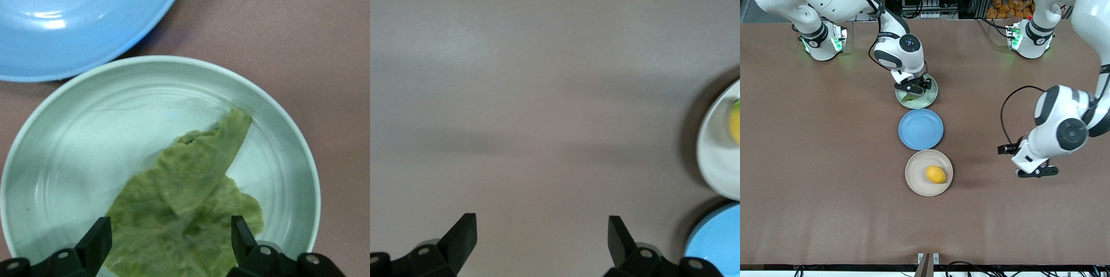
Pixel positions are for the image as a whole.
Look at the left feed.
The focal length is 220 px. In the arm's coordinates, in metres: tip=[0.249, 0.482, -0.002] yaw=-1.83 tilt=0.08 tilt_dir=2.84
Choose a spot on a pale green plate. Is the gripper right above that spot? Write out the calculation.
Pale green plate: at (69, 115)
Spot straight below the gripper: (171, 220)
Error right in the picture ≈ -0.060 m
Error up in the picture ≈ 0.080 m
Picture right, in the arm's axes = (cos(yaw), sin(yaw)) = (cos(-1.83), sin(-1.83)) = (-0.256, -0.967)
Picture up, in the arm's axes = (-sin(yaw), cos(yaw)) = (0.967, -0.256)
Move = error right * picture right + error up * picture up = -0.060 * (-0.256, -0.967) + 0.080 * (0.967, -0.256) = (0.093, 0.038) m
New position = tip + move = (0.249, 0.482) + (0.093, 0.038) = (0.342, 0.520) m
Distance to move = sqrt(0.093^2 + 0.038^2) = 0.100 m
Lined up (within 0.02 m)? 0.100 >= 0.02, so no
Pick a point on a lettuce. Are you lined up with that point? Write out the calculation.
Lettuce: at (186, 202)
Spot straight below the gripper: (171, 220)
Error right in the picture ≈ 0.011 m
Error up in the picture ≈ 0.021 m
Picture right, in the arm's axes = (cos(yaw), sin(yaw)) = (cos(-1.83), sin(-1.83)) = (-0.256, -0.967)
Picture up, in the arm's axes = (-sin(yaw), cos(yaw)) = (0.967, -0.256)
Move = error right * picture right + error up * picture up = 0.011 * (-0.256, -0.967) + 0.021 * (0.967, -0.256) = (0.017, -0.016) m
New position = tip + move = (0.249, 0.482) + (0.017, -0.016) = (0.266, 0.466) m
Distance to move = sqrt(0.017^2 + (-0.016)^2) = 0.023 m
Lined up (within 0.02 m)? 0.023 >= 0.02, so no
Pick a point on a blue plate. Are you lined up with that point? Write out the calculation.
Blue plate: at (75, 28)
Spot straight below the gripper: (171, 220)
Error right in the picture ≈ -0.057 m
Error up in the picture ≈ 0.133 m
Picture right, in the arm's axes = (cos(yaw), sin(yaw)) = (cos(-1.83), sin(-1.83)) = (-0.256, -0.967)
Picture up, in the arm's axes = (-sin(yaw), cos(yaw)) = (0.967, -0.256)
Move = error right * picture right + error up * picture up = -0.057 * (-0.256, -0.967) + 0.133 * (0.967, -0.256) = (0.143, 0.021) m
New position = tip + move = (0.249, 0.482) + (0.143, 0.021) = (0.392, 0.503) m
Distance to move = sqrt(0.143^2 + 0.021^2) = 0.145 m
Lined up (within 0.02 m)? 0.145 >= 0.02, so no
